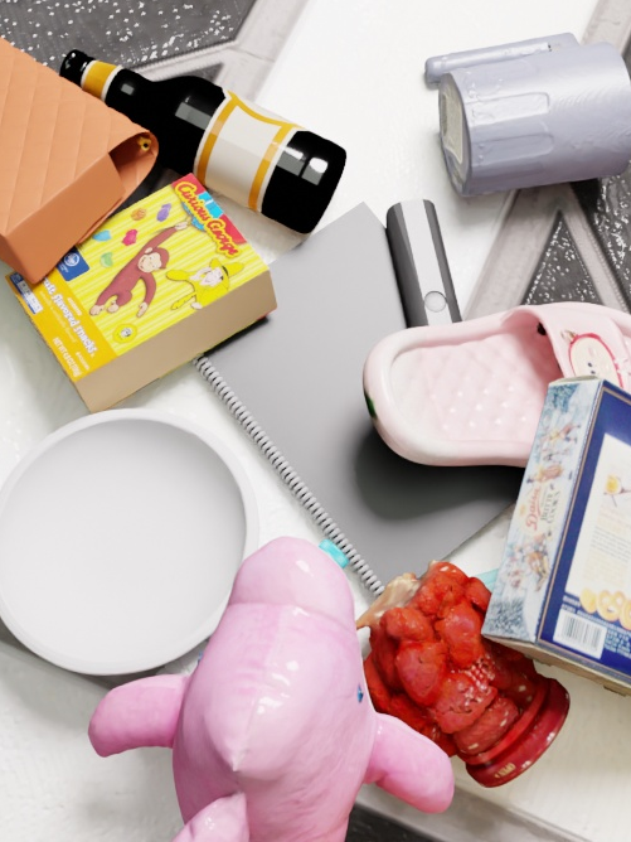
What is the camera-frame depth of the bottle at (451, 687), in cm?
62.3
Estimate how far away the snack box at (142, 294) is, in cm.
67.8
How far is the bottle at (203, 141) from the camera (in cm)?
71.4
